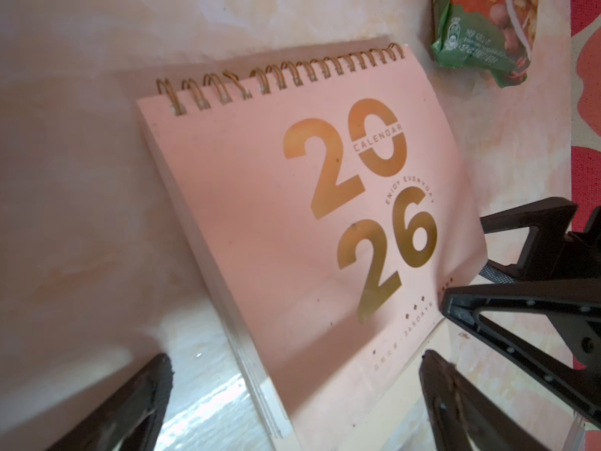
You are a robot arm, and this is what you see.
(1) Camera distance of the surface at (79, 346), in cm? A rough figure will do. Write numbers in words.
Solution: eight centimetres
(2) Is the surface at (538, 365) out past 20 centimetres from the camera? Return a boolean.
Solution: false
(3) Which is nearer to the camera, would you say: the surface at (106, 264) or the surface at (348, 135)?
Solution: the surface at (106, 264)
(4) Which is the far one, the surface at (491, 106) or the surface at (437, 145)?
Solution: the surface at (491, 106)
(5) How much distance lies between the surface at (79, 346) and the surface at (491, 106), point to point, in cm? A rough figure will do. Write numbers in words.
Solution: thirty-two centimetres
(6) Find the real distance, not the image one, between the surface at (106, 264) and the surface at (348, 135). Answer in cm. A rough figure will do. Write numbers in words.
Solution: ten centimetres
